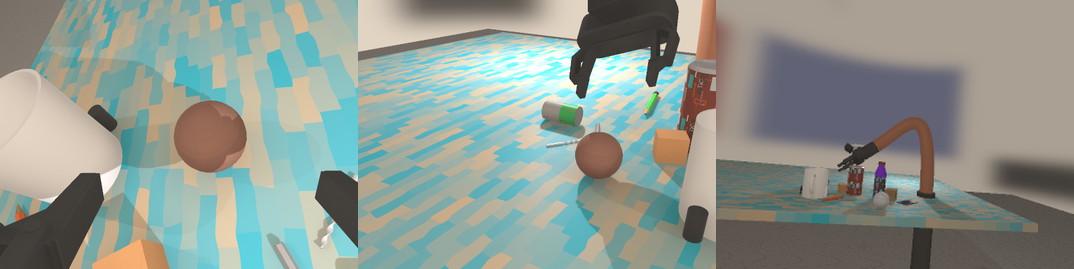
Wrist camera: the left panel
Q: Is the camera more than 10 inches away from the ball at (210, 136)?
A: Nope
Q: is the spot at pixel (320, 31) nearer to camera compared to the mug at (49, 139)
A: Nope
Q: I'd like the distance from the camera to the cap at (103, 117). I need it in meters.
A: Maybe 0.246 meters.
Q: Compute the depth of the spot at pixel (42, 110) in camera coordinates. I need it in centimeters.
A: 15.6 centimeters from the camera.
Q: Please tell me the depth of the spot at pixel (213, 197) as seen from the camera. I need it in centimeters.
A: It's roughly 18.4 centimeters from the lens.
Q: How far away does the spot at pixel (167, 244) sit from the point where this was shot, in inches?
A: Looks like 7.0 inches.
